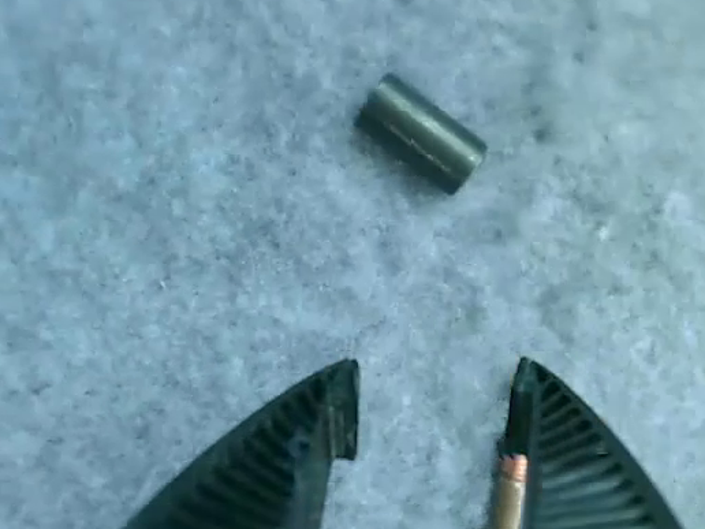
### Depth estimate for the copper-tipped bolt at (506, 525), please.
1. 17 centimetres
2. 26 centimetres
1

### The dark cylindrical sleeve at (420, 137) — real length?
1. 9 centimetres
2. 5 centimetres
3. 3 centimetres
3

### What's the range from the camera to the dark cylindrical sleeve at (420, 137)?
1. 17 centimetres
2. 26 centimetres
3. 39 centimetres
1

### Could a parallel gripper set to 3.5 centimetres close around the dark cylindrical sleeve at (420, 137)?
1. Yes
2. No
1

